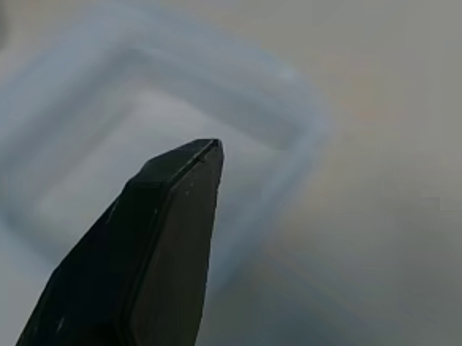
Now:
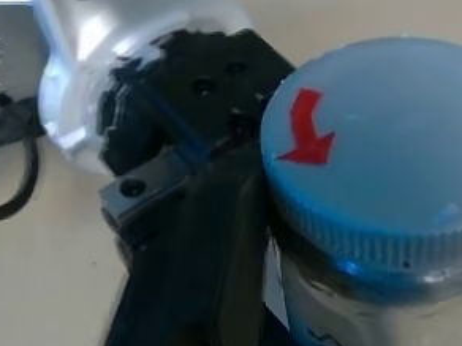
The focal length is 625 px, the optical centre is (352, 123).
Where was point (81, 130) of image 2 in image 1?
out of view
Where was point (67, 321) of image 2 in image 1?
out of view
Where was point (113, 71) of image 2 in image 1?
out of view
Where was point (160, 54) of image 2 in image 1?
out of view
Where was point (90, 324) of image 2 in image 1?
out of view
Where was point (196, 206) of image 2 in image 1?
on the gripper
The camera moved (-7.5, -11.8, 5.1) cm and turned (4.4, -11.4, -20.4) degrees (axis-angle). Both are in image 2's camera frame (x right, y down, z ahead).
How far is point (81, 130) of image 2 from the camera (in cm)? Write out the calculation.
Same point in image 1: out of view, so can't triangulate
Estimated depth ≈ 19.2 cm
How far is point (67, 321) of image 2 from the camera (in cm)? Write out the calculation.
Same point in image 1: out of view, so can't triangulate
Estimated depth ≈ 27.6 cm
